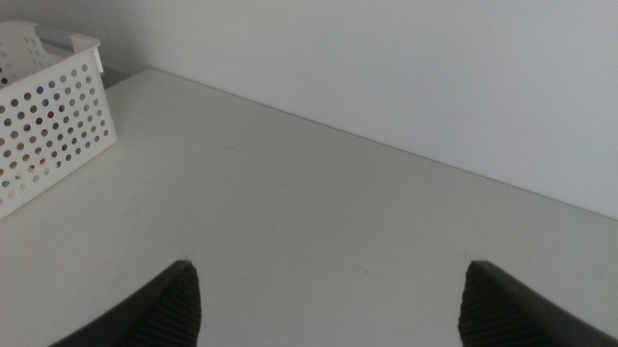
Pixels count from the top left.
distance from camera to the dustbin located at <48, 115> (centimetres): 50.5
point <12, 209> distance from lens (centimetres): 50.7
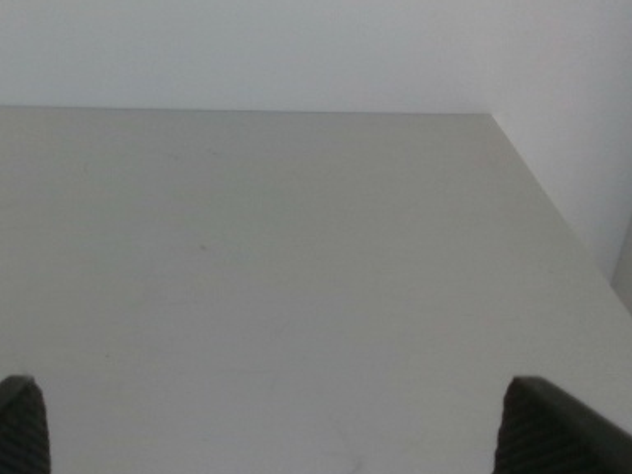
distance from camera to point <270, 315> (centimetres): 39.7
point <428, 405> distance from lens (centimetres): 35.1
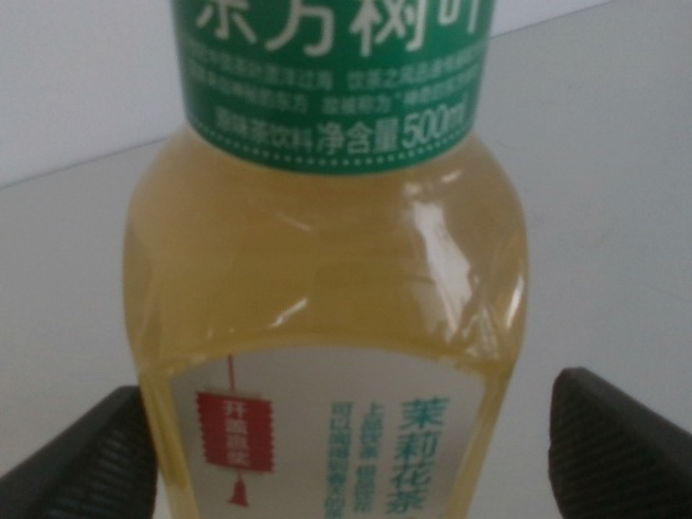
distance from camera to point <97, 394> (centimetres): 22.9
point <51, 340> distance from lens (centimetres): 24.7
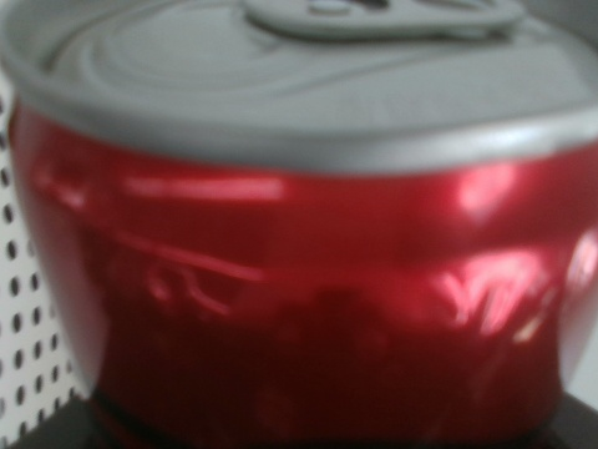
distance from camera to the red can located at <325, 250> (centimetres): 32.9
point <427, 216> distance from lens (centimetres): 34.5
